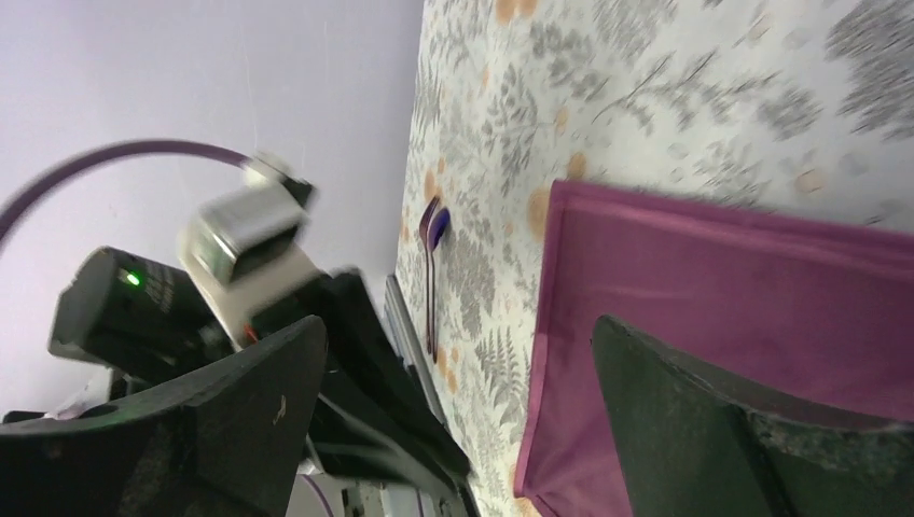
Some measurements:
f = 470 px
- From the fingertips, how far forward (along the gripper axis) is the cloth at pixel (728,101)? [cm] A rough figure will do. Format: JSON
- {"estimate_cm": 10}
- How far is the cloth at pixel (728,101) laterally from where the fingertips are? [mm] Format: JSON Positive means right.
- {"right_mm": 113}
